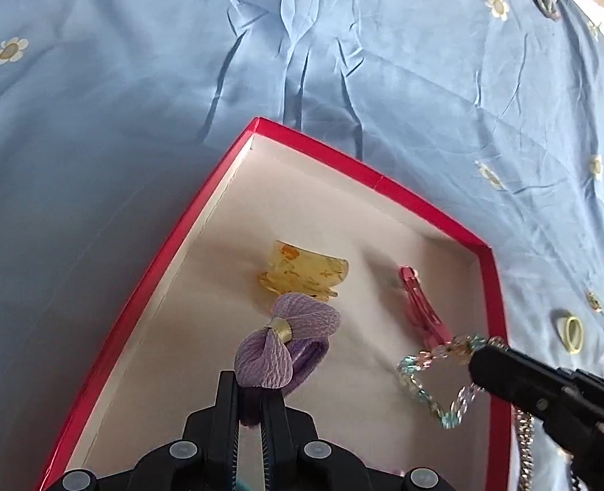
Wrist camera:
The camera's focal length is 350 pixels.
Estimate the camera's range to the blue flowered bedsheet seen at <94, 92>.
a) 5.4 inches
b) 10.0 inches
b) 10.0 inches
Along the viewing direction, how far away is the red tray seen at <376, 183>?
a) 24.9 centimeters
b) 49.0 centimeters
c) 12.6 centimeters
a) 24.9 centimeters
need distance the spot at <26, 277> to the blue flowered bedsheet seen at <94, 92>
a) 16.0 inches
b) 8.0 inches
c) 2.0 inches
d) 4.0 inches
b) 8.0 inches
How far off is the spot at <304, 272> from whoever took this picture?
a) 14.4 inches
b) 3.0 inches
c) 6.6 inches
c) 6.6 inches
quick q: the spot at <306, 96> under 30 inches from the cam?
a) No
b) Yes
b) Yes
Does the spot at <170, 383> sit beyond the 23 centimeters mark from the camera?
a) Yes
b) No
b) No
